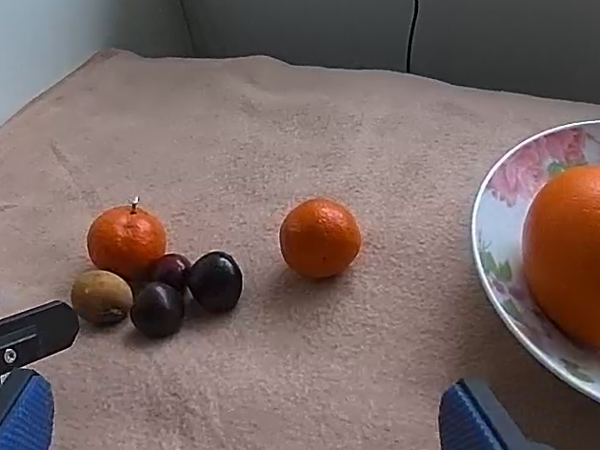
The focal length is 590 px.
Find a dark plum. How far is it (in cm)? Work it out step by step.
Location: (213, 279)
Edge pixels: (214, 252), (214, 312)
Size in pixels = 312 - 252 = 60 px
True size ≈ 2.8 cm
Depth = focal length * true size / size in pixels = 590 * 2.8 / 60 = 27.5 cm
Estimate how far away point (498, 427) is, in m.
0.09
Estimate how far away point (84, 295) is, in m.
0.27
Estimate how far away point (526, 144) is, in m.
0.27
